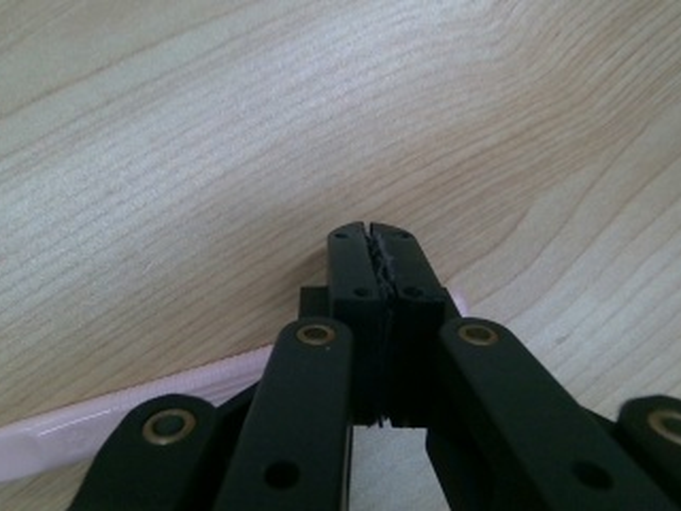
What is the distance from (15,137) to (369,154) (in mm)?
80

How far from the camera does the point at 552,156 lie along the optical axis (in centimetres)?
12.3

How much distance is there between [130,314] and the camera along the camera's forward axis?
4.15 inches

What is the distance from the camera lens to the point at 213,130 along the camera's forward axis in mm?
106

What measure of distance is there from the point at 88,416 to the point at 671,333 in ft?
0.509

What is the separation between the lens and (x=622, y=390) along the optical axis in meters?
0.131

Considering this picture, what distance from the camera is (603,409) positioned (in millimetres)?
130

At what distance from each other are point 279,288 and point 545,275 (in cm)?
7.0

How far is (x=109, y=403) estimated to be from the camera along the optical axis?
0.106 m

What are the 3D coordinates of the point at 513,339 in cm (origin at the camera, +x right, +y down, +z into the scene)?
(2.7, 1.3, 7.3)

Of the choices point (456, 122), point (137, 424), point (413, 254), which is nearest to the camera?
point (137, 424)

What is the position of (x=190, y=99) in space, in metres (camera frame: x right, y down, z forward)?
(-0.035, -0.036, 0.105)

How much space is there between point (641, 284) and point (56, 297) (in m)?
0.150

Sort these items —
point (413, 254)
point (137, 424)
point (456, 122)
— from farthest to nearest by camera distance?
1. point (456, 122)
2. point (413, 254)
3. point (137, 424)

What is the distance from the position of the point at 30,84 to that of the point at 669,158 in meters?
0.162

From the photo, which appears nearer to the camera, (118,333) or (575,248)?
(118,333)

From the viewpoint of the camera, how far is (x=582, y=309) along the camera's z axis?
0.417 feet

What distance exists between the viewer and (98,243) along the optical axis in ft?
0.338

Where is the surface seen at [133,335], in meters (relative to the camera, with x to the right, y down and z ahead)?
(-0.049, 0.019, 0.106)

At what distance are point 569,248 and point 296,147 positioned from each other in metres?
0.077

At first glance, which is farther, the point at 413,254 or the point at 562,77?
the point at 562,77

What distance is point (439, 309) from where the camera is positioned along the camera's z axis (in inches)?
3.10
